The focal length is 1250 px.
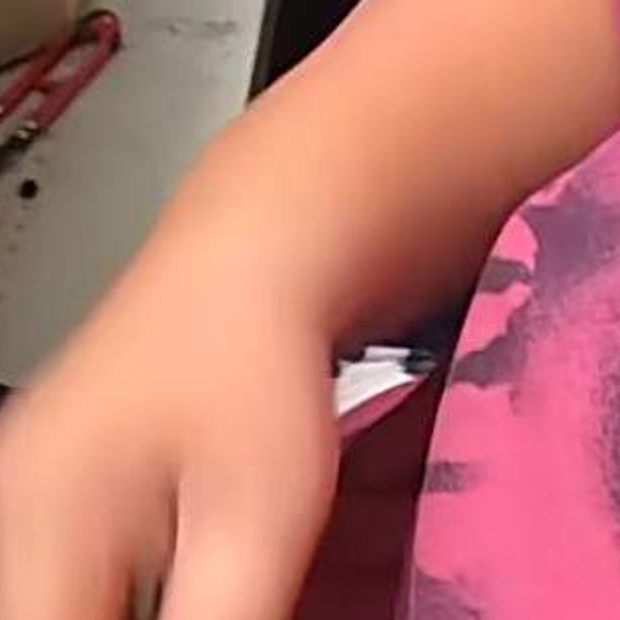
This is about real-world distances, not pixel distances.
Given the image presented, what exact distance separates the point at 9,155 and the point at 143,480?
25.3 cm

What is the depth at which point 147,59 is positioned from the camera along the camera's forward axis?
0.486m

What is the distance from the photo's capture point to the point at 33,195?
446 mm

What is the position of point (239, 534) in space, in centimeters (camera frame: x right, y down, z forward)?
(-1.3, 4.1, 23.4)

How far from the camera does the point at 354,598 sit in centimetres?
30.6

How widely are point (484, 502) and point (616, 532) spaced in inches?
1.18

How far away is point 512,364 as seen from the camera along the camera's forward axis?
0.266m

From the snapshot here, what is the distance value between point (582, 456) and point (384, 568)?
0.083 metres

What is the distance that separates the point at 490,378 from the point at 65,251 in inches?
8.36

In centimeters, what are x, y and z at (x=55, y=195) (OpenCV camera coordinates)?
(-9.3, -4.2, 44.8)

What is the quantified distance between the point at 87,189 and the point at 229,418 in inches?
9.16

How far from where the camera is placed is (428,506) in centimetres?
26.4

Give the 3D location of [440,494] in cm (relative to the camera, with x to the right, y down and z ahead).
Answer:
(2.7, 3.8, 26.4)

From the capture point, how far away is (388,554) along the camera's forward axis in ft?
1.028

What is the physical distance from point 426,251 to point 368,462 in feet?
0.195

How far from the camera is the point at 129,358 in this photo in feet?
0.790

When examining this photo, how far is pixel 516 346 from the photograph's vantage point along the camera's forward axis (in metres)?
0.267

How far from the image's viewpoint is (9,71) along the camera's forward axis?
47.5 cm

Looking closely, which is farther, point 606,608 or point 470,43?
point 470,43

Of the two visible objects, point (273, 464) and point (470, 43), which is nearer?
point (273, 464)
